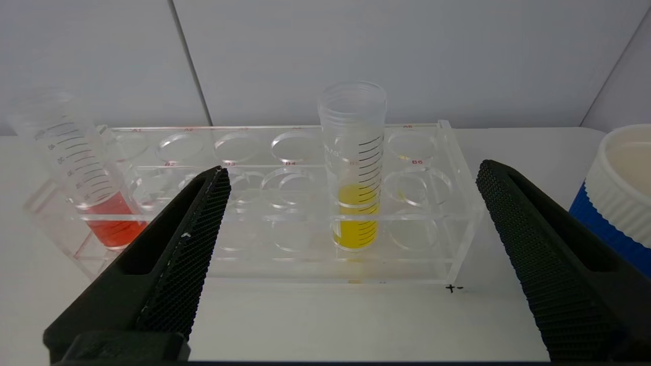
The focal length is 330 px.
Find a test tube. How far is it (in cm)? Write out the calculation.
Pixel: (351, 100)
Endpoints: (326, 166), (381, 166)
Size in pixels = 381 − 326 = 55 px
Actual size ≈ 2.6 cm
Distance from the camera = focal length × actual size ÷ size in pixels = 330 × 2.6 ÷ 55 = 15.6 cm
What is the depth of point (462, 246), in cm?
18.2
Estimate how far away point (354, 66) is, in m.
0.310
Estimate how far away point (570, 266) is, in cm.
7.6
